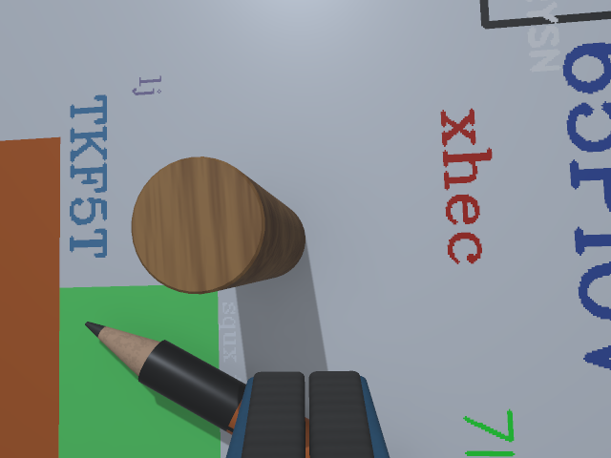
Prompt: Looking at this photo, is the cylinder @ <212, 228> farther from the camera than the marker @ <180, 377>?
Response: no

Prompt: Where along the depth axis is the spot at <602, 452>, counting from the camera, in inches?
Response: 6.8

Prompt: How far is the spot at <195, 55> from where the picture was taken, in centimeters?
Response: 19.9

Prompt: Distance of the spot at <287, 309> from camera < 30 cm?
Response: yes

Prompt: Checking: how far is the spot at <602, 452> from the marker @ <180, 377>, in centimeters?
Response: 15.9

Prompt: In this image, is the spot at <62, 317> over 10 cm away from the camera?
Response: yes

